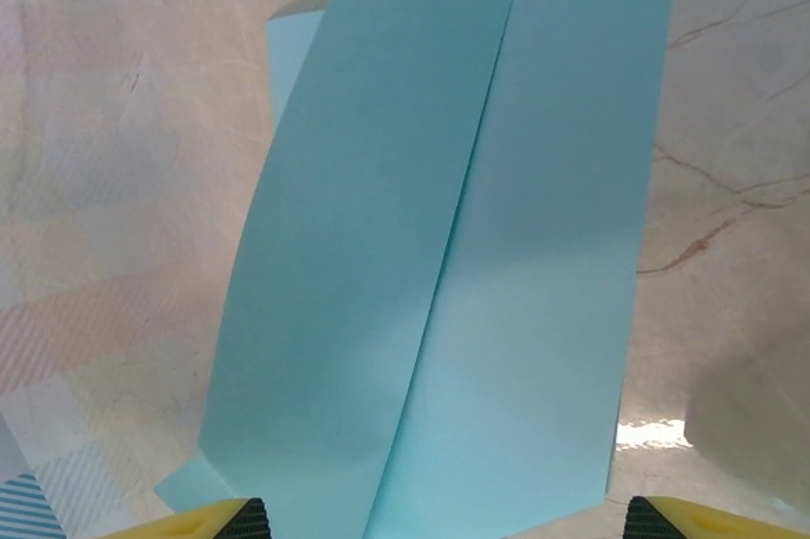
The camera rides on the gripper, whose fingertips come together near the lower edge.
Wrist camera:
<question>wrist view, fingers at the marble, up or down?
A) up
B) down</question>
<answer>A)</answer>
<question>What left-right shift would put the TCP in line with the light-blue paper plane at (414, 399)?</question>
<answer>8mm to the left.</answer>
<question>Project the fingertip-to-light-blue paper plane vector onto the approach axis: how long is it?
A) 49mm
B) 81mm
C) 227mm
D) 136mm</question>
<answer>A)</answer>
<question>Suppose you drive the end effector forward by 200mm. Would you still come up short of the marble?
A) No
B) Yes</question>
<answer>A)</answer>
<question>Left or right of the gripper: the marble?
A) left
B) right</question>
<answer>A)</answer>
